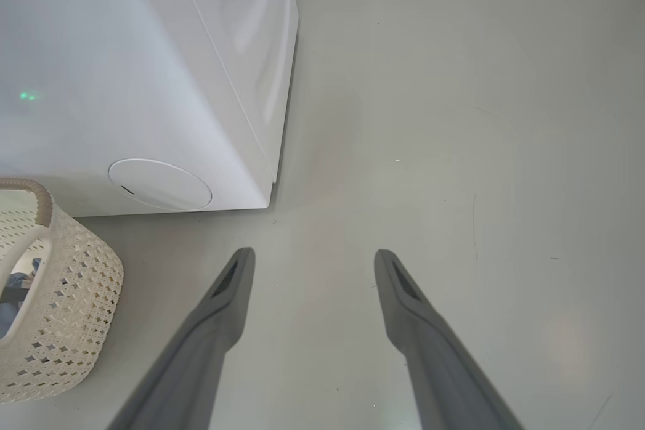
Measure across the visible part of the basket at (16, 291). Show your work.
Real span ≈ 20.7 cm
Edge pixels: (16, 179), (16, 400)
Span in the image = 400 - 179 = 221 px
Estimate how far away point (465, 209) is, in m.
0.33
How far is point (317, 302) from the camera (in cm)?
31.0
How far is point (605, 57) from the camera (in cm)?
39.1
